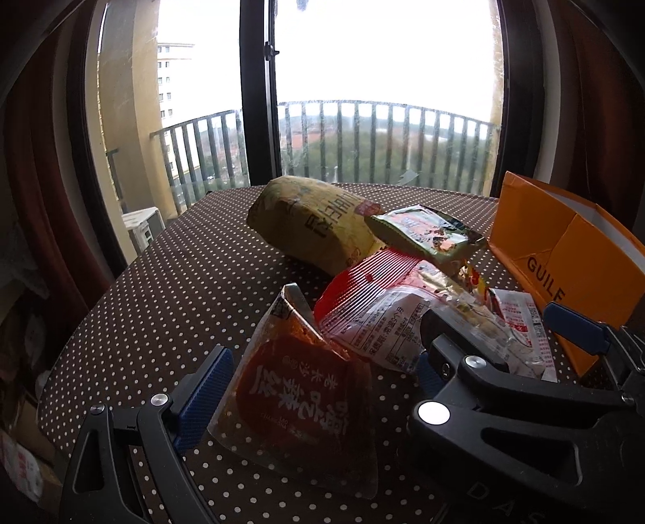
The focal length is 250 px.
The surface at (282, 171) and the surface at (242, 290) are 602 mm apart.
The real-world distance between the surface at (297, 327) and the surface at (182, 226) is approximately 441 mm.
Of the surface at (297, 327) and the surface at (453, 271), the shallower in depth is the surface at (297, 327).
